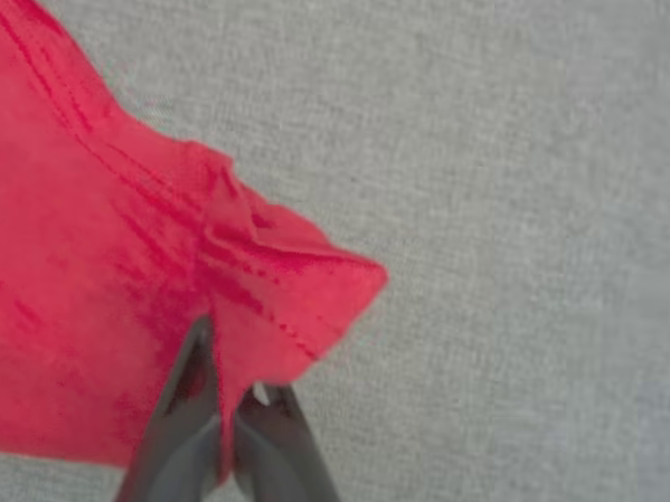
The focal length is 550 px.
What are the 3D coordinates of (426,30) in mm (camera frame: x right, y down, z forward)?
(26, -66, 179)

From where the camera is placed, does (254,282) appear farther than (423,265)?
No

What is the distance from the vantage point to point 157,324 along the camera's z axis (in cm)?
14.6

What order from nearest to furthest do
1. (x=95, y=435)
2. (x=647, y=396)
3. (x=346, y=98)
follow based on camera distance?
(x=95, y=435)
(x=346, y=98)
(x=647, y=396)

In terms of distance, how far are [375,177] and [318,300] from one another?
0.042 metres

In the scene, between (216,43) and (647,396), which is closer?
(216,43)

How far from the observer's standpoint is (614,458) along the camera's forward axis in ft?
0.624

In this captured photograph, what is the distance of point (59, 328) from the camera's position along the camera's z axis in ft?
0.461

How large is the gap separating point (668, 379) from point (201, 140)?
0.539 feet

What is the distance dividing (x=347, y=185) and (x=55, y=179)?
8.4cm

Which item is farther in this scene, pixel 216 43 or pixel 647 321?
pixel 647 321

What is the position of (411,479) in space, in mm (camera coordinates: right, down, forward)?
(22, 69, 171)

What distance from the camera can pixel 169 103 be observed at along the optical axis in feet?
0.508

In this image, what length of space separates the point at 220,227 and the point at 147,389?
0.050 meters

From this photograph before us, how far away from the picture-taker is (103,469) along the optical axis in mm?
148

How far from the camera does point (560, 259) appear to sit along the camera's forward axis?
187 mm

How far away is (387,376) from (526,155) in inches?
3.13

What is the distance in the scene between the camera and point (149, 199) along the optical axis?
0.147 meters

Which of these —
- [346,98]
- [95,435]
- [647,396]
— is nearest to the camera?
[95,435]

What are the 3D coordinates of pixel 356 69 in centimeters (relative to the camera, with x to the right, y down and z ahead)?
(0.5, -5.4, 17.1)

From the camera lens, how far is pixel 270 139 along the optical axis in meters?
0.162

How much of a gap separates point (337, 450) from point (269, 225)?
0.229ft

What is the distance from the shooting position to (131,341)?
14.5 cm
